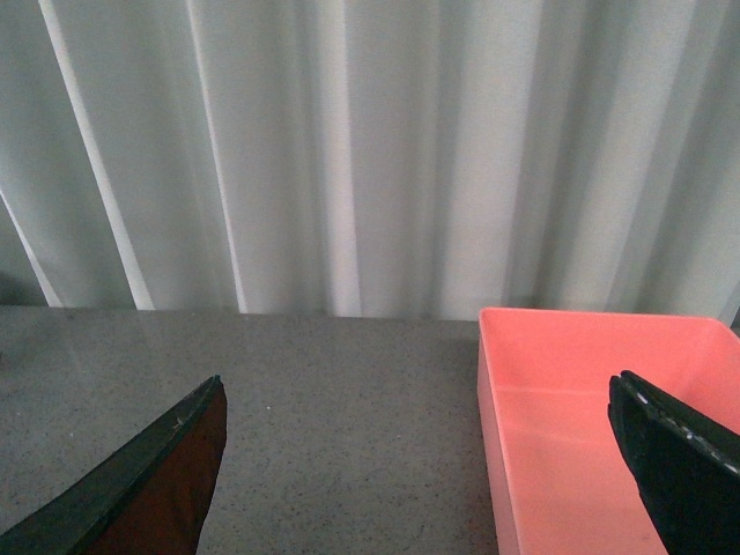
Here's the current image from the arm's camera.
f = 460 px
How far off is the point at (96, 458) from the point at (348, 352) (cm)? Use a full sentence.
The 3D distance between the point at (348, 352) and the point at (96, 458) comes to 29.0 cm.
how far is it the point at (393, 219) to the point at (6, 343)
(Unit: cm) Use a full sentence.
A straight line from the point at (393, 219) to the point at (6, 343) would be 54.3 cm long.
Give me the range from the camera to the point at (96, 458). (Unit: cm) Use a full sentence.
The distance between the camera and the point at (96, 458) comes out to 44.5 cm.
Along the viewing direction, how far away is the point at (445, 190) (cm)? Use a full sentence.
The point at (445, 190) appears at a camera distance of 57.1 cm.
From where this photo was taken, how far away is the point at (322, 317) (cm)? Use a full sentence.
Relative to the camera, the point at (322, 317) sits at a depth of 65.9 cm.
